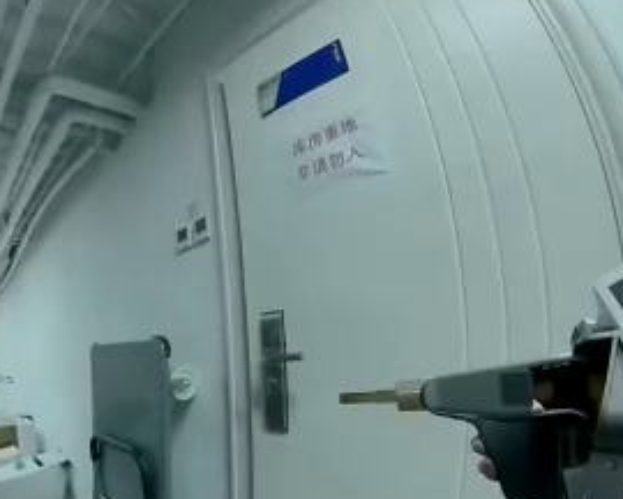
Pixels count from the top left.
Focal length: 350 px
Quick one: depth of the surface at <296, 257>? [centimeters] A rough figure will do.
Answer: 96 centimeters
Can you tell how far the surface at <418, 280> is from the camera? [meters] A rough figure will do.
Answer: 0.79 meters
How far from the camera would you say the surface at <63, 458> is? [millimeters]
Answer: 1753 millimeters
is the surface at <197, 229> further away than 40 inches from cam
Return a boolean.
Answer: True
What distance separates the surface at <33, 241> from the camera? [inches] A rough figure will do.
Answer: 100 inches
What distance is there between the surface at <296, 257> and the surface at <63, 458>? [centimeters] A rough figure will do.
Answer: 236 centimeters
